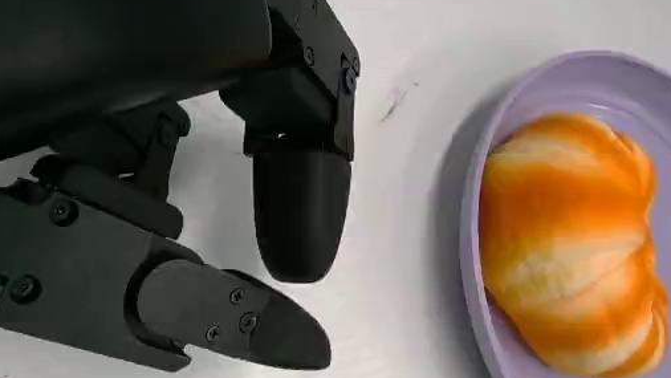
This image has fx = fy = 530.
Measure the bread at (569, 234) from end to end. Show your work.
Real size ≈ 9.9 cm
Edge pixels: (559, 114), (582, 375)
Size in pixels = √((582 − 559)² + (375 − 114)²) = 262 px
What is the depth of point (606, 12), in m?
0.279
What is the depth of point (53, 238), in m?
0.081
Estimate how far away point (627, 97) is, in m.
0.244
